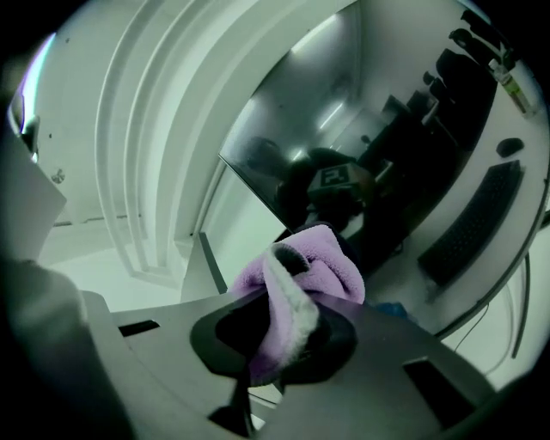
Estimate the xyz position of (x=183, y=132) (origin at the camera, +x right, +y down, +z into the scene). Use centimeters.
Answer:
(-59.3, -55.2, 61.6)

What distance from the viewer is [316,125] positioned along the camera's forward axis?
10.1 centimetres

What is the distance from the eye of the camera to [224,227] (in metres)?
0.871

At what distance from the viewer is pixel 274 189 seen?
135mm

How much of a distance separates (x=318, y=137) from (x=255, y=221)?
0.636 m

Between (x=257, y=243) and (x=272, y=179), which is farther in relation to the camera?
(x=257, y=243)

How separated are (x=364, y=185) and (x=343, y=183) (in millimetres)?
18

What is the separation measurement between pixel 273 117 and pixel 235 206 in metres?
0.711

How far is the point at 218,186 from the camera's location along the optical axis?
0.845m

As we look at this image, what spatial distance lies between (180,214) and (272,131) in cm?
104.1

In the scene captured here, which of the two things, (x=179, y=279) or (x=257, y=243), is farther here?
(x=179, y=279)

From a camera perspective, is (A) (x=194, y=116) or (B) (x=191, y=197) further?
(B) (x=191, y=197)

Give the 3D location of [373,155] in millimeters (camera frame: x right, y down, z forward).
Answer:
(77, -53, 85)

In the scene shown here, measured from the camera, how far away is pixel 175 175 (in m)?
0.784

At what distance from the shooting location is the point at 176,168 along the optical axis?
0.754 meters

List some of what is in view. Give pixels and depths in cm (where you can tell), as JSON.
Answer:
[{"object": "cloth", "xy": [296, 280]}, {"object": "dark screen", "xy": [345, 128], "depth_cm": 9.1}]

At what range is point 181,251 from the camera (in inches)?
38.45

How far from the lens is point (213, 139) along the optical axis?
2.074 feet
